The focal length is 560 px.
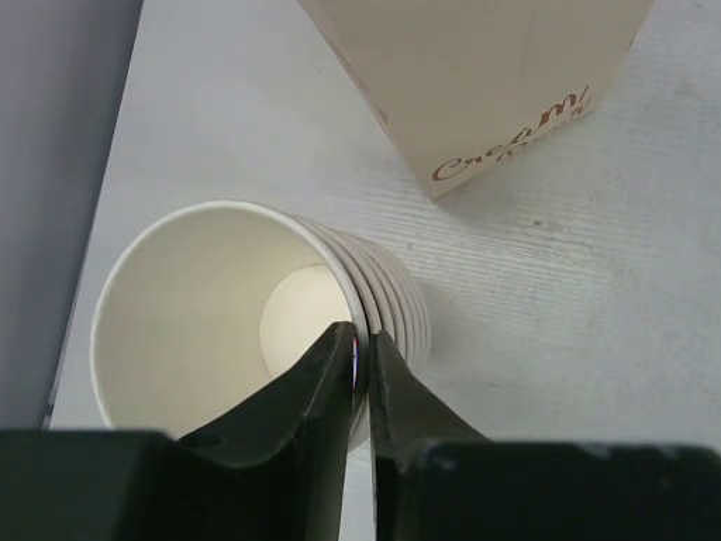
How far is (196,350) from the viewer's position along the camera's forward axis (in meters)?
0.20

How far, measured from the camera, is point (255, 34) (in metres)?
0.37

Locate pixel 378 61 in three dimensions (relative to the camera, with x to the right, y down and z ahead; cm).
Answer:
(0.5, -5.8, 15.5)

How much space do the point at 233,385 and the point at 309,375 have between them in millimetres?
110

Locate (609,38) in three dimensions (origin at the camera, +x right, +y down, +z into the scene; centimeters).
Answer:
(9.8, -9.1, 21.4)

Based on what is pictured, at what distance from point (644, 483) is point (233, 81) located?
14.99 inches

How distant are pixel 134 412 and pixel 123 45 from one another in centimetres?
33.6

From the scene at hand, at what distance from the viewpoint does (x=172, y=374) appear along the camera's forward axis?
0.19 m

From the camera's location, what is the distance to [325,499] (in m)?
0.10

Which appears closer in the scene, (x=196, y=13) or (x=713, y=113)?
(x=713, y=113)

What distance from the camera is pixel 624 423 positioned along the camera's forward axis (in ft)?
0.97

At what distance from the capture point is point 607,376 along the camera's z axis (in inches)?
11.75

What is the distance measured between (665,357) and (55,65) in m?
0.42

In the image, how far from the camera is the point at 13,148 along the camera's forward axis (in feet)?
1.19

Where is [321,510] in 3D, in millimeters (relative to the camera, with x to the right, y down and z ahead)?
(-7, 41, 95)

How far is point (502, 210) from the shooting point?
0.32 m

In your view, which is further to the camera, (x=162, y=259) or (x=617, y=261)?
(x=617, y=261)

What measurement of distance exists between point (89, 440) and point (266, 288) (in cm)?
19.1

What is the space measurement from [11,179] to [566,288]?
0.35 m

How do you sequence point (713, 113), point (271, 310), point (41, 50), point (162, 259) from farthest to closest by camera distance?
1. point (41, 50)
2. point (713, 113)
3. point (271, 310)
4. point (162, 259)

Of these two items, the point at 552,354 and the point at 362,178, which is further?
the point at 362,178

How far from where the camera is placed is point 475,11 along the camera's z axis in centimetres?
15.2

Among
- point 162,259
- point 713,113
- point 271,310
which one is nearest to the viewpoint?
point 162,259
